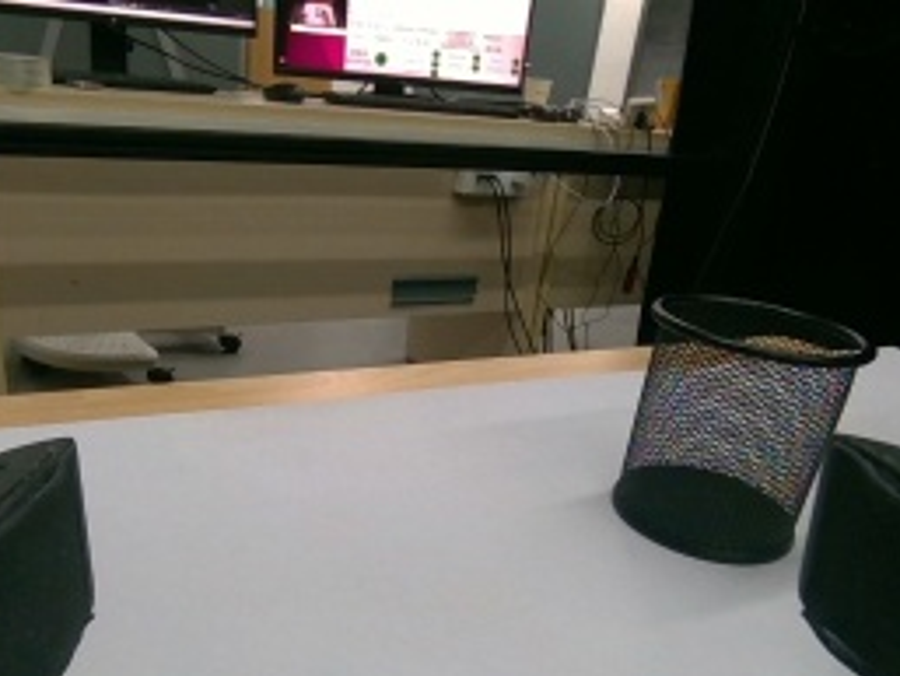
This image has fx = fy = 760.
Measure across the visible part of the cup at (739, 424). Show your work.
Real span ≈ 12.6 cm
Edge pixels: (706, 559), (769, 304)
Span in the image = √((769 − 706)² + (559 − 304)²) = 263 px
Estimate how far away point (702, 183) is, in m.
1.455
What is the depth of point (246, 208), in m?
1.436
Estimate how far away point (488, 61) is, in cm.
180.9
